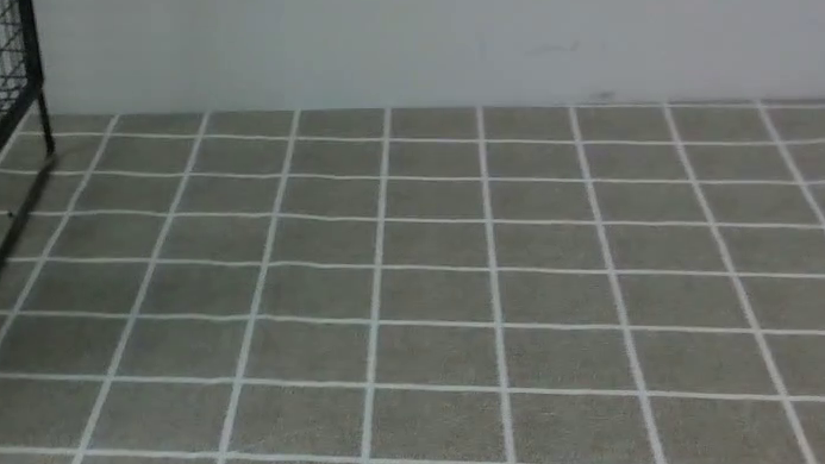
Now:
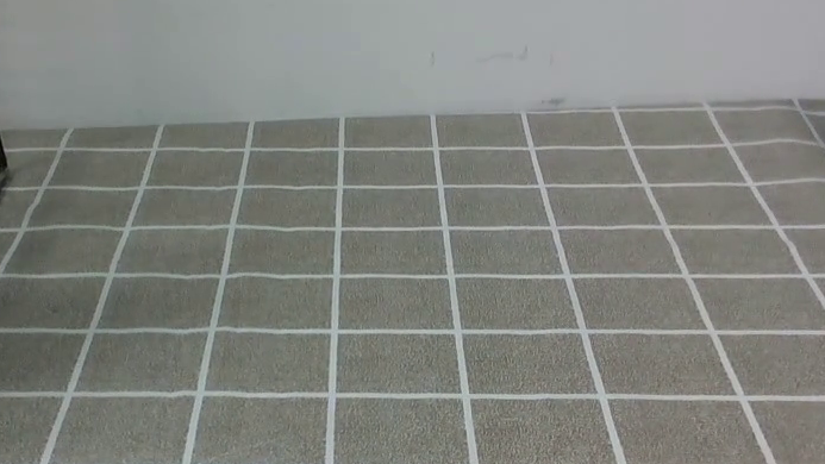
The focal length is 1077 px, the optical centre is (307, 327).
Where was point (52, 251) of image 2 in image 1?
[96, 236]
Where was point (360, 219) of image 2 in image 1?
[403, 210]
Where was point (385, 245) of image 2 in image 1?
[427, 237]
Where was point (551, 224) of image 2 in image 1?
[597, 218]
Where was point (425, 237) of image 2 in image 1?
[468, 229]
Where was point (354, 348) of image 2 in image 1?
[393, 338]
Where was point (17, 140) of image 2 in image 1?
[65, 125]
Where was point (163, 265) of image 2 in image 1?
[205, 253]
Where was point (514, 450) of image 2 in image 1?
[552, 445]
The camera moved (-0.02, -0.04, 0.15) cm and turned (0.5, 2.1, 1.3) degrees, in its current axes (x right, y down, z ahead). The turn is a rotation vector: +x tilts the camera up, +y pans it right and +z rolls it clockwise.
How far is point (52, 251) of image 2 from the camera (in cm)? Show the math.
In image 1: (96, 236)
Lens distortion: small
With the camera's turn undone = (96, 236) rotated by (-0.5, -2.1, -1.3) degrees = (53, 250)
Shift in x = 53 - 52 = 1 px, too small to triangulate
Estimated depth ~ 47.4 cm
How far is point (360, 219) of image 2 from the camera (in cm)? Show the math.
In image 1: (403, 210)
Lens distortion: small
With the camera's turn undone = (403, 210) rotated by (-0.5, -2.1, -1.3) degrees = (361, 218)
Shift in x = 361 - 360 = 1 px, too small to triangulate
Estimated depth ~ 49.0 cm
